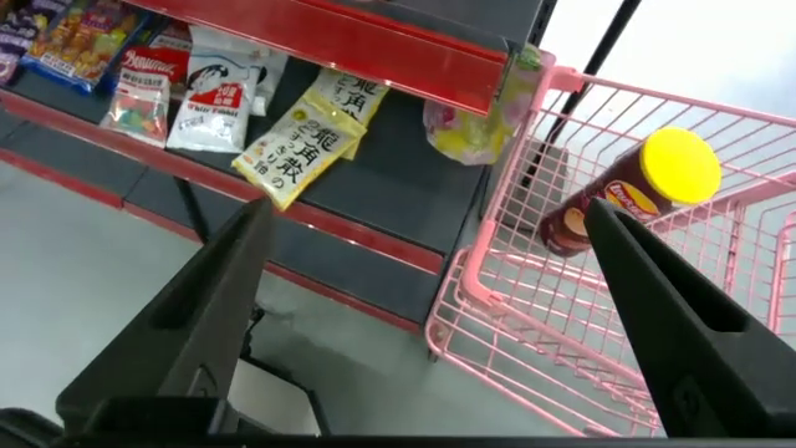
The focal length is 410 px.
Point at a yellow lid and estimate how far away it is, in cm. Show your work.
Position in the image: (680, 167)
Edge pixels: (650, 135), (711, 196)
Size in pixels = sqrt((711 - 650)**2 + (196 - 135)**2) = 86 px
Actual size ~ 6.9 cm
Distance from the camera = focal length * actual size / size in pixels = 410 * 6.9 / 86 = 32.9 cm
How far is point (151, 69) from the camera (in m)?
0.71
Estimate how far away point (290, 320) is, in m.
1.12
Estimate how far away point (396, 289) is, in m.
1.01
